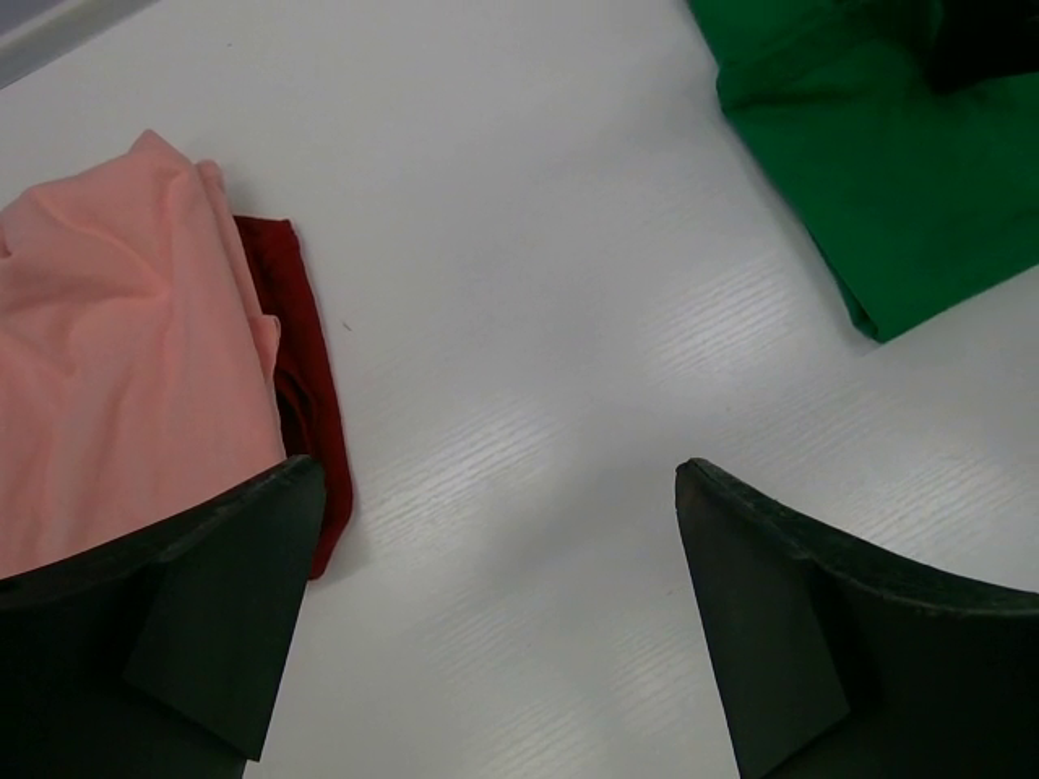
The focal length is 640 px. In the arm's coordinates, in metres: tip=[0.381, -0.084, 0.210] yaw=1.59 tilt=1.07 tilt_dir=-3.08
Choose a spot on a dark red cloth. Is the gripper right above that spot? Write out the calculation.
Dark red cloth: at (309, 401)
Where the gripper would land: (542, 491)
Gap right in the picture ≈ -0.122 m
Gap up in the picture ≈ 0.047 m
Picture right, in the arm's axes = (cos(yaw), sin(yaw)) = (cos(1.59), sin(1.59)) = (-0.019, 1.000)
Picture up, in the arm's axes = (-sin(yaw), cos(yaw)) = (-1.000, -0.019)
Move = gap right × picture right + gap up × picture up = -0.122 × (-0.019, 1.000) + 0.047 × (-1.000, -0.019) = (-0.045, -0.123) m
Target = tip + move = (0.381, -0.084) + (-0.045, -0.123) = (0.336, -0.207) m
Distance to move = √((-0.045)² + (-0.123)²) = 0.131 m
Lined up (within 0.02 m)? 0.131 ≥ 0.02, so no
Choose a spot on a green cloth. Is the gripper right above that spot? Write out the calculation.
Green cloth: at (911, 182)
Where the gripper would land: (542, 491)
Gap right in the picture ≈ 0.200 m
Gap up in the picture ≈ 0.160 m
Picture right, in the arm's axes = (cos(yaw), sin(yaw)) = (cos(1.59), sin(1.59)) = (-0.019, 1.000)
Picture up, in the arm's axes = (-sin(yaw), cos(yaw)) = (-1.000, -0.019)
Move = gap right × picture right + gap up × picture up = 0.200 × (-0.019, 1.000) + 0.160 × (-1.000, -0.019) = (-0.164, 0.197) m
Target = tip + move = (0.381, -0.084) + (-0.164, 0.197) = (0.217, 0.113) m
Distance to move = √((-0.164)² + 0.197²) = 0.256 m
Lined up (within 0.02 m)? 0.256 ≥ 0.02, so no
